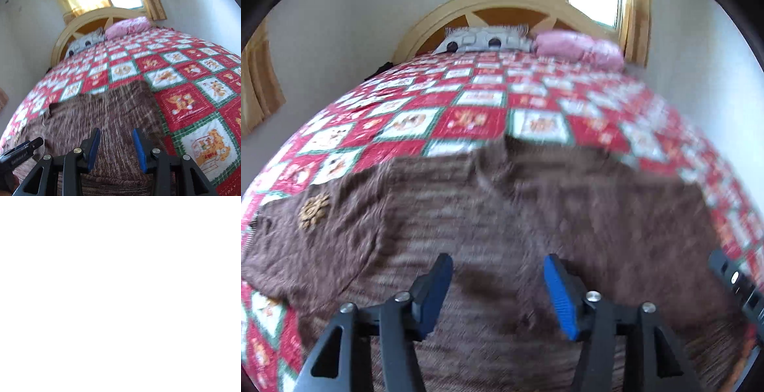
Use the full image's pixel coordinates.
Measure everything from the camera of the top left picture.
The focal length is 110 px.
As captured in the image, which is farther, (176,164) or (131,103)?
(131,103)

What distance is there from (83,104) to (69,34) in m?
1.66

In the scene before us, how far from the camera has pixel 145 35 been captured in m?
0.79

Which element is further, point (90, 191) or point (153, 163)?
point (90, 191)

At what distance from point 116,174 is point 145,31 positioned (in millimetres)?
1212

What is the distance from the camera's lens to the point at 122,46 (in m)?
0.59

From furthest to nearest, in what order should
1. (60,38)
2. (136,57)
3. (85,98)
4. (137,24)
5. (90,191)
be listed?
(60,38), (137,24), (136,57), (85,98), (90,191)

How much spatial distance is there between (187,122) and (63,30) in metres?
1.88

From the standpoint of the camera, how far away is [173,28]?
4.411 ft

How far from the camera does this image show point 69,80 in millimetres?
421

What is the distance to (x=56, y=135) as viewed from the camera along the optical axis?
179mm

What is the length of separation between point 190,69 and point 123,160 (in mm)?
259

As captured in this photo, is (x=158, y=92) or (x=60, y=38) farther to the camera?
(x=60, y=38)

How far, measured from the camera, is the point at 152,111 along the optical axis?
0.15m

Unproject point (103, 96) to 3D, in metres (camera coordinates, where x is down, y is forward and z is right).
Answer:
(-0.003, 0.220, -0.035)

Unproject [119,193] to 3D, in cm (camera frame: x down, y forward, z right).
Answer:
(10.2, 7.7, 0.1)

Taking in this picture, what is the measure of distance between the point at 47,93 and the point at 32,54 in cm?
186.9

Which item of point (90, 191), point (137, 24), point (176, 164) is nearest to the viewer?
point (176, 164)

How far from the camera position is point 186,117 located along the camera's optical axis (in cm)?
12.8

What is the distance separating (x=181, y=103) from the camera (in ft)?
0.50

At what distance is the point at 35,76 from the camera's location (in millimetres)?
1550

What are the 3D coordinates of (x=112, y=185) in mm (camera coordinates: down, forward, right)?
(95, 84, -7)

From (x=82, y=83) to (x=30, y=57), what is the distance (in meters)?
2.09
